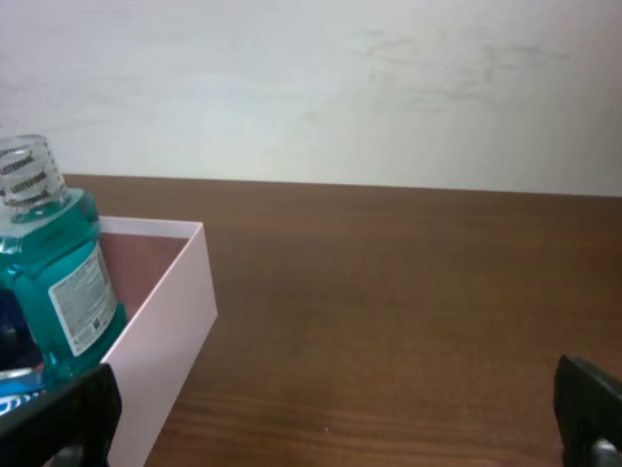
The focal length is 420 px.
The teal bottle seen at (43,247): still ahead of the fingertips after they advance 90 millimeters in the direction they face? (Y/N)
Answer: Y.
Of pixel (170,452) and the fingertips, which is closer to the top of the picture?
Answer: The fingertips.
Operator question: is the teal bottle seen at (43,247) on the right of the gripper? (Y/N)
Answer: N.
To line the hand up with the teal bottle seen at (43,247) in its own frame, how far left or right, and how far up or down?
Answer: Left: 160 millimeters, down: 36 millimeters.
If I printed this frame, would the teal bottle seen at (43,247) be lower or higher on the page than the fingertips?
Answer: Higher.
